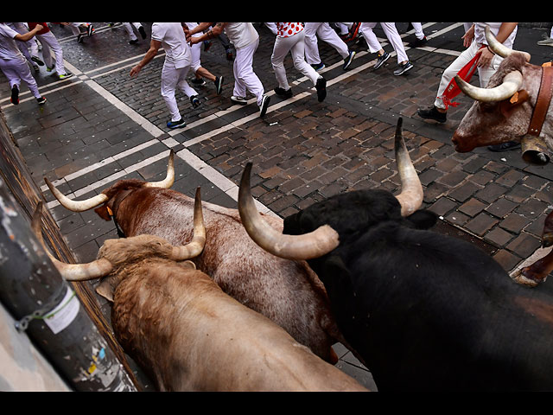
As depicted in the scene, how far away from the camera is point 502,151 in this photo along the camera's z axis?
6.00 meters

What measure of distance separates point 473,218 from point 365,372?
2.51m

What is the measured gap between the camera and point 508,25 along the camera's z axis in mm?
5418

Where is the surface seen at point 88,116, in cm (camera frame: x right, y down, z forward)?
(-456, -221, 959)

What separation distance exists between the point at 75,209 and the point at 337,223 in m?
2.98

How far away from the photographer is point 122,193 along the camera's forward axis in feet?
14.7

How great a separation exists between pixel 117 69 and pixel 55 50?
1911 millimetres

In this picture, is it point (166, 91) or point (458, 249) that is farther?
point (166, 91)

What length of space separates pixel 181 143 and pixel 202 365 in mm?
6025

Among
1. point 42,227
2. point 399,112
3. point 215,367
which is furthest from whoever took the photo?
point 399,112

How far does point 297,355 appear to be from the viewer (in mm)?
2227

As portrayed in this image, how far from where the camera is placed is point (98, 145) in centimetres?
827

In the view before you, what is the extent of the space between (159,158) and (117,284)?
186 inches

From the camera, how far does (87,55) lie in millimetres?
13875

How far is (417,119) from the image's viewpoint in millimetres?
7180

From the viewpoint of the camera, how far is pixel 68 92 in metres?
11.2

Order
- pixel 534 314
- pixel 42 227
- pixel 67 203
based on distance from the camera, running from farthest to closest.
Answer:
1. pixel 67 203
2. pixel 42 227
3. pixel 534 314

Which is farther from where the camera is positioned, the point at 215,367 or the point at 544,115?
the point at 544,115

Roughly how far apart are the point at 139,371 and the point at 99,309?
2.62 ft

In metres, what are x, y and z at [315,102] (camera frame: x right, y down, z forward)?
(0.84, -2.25, 8.46)

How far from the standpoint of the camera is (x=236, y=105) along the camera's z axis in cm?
895

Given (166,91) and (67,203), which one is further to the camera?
(166,91)

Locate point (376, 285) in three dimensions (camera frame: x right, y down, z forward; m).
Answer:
(0.54, 0.43, 2.15)
